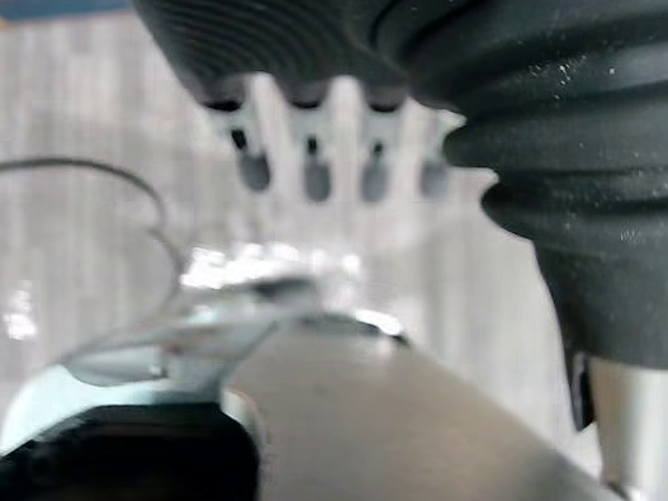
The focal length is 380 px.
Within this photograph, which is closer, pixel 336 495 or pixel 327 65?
pixel 336 495

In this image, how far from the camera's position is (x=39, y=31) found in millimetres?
569

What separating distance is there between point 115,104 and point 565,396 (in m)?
0.79

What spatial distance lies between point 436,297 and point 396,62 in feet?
1.72

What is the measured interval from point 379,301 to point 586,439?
37.5cm

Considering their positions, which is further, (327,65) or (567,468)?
(327,65)

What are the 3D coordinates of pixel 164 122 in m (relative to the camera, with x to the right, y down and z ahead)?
(-0.245, -0.184, 0.564)

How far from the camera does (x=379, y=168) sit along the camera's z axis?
0.653ft

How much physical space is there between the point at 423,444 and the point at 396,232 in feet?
1.66

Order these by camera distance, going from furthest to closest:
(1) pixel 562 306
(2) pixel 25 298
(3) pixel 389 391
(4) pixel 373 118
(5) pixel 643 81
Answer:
(2) pixel 25 298 > (4) pixel 373 118 > (3) pixel 389 391 > (1) pixel 562 306 > (5) pixel 643 81

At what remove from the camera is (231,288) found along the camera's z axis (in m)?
0.55

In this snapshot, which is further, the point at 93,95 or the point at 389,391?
the point at 93,95

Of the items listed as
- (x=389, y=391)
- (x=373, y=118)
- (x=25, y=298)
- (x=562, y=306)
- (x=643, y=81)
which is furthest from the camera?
(x=25, y=298)

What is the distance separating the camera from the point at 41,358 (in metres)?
0.53

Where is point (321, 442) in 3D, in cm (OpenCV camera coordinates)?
(-0.2, 3.8, 7.4)

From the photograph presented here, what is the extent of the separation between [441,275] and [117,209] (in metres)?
0.48

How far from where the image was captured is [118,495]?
0.252ft

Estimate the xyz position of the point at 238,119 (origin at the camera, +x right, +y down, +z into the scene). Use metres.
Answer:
(-0.034, -0.046, 0.138)

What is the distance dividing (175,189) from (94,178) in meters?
0.12

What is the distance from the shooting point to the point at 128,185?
0.56 meters

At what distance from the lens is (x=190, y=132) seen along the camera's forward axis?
56.4 cm

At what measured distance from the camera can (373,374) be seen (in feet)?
0.39

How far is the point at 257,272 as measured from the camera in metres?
0.55
